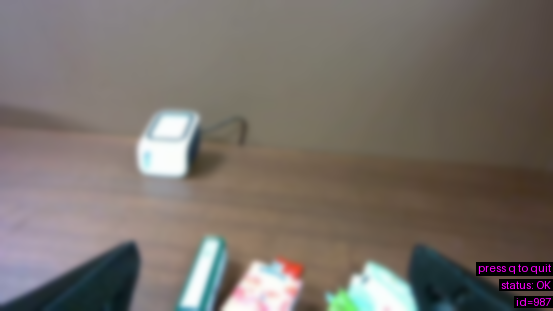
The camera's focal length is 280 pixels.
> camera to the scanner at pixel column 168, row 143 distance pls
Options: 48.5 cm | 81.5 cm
48.5 cm
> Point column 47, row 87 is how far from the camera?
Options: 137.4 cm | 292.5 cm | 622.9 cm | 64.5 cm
64.5 cm
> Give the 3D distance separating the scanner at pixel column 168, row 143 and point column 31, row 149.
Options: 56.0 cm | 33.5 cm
33.5 cm
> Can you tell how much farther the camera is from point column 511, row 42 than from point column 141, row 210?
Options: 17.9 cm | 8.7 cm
8.7 cm
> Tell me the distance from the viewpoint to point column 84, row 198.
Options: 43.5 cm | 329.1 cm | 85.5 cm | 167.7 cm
43.5 cm
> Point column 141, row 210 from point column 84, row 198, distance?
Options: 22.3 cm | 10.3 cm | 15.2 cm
10.3 cm
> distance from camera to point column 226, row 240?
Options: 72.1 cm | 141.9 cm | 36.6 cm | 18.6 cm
36.6 cm
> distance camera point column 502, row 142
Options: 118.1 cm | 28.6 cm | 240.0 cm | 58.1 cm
58.1 cm
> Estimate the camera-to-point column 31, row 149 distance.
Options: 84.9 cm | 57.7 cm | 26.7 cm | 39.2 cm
57.7 cm
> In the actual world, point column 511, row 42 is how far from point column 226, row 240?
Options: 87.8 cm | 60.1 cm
60.1 cm
